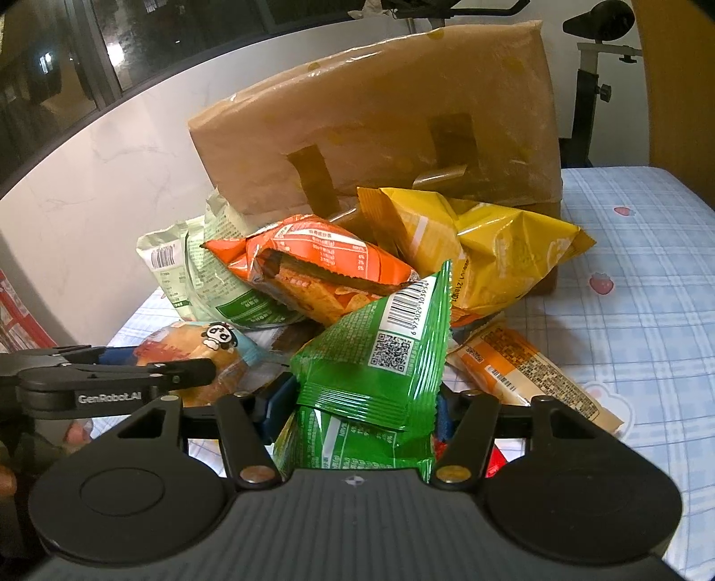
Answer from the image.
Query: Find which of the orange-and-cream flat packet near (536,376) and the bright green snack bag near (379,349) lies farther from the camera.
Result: the orange-and-cream flat packet
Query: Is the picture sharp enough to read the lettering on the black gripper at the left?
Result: Yes, the white lettering is clear enough to read as GenRobot.AI.
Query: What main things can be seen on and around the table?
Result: Colorful packaged snacks, a brown box, a checked cloth and black grippers.
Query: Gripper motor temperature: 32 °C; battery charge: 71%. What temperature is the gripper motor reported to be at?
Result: The gripper motor is reported to be at 32 °C.
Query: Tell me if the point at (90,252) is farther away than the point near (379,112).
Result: yes
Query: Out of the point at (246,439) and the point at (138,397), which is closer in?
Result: the point at (246,439)
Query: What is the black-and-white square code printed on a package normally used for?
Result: It is normally scanned with a phone or reader to open a link or get information.
